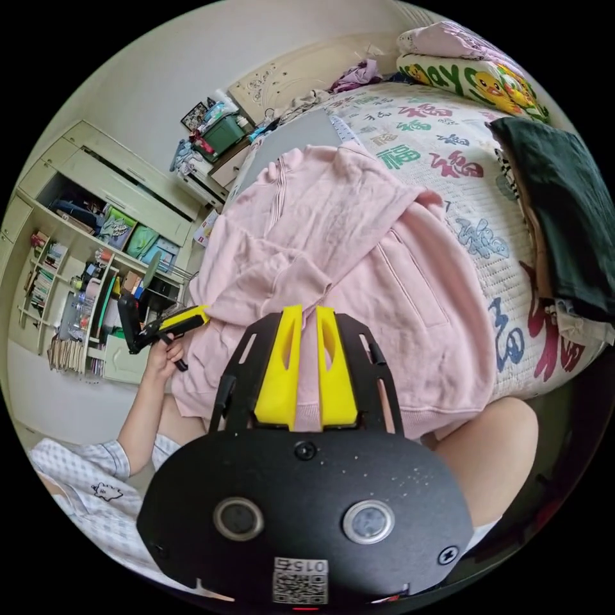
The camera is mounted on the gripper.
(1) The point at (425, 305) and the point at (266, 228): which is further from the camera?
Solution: The point at (266, 228).
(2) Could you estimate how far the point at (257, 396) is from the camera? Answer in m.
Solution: 0.065 m.
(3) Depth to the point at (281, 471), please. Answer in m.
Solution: 0.039 m.
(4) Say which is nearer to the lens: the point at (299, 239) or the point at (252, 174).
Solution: The point at (299, 239).
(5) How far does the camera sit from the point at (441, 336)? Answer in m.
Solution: 0.166 m.
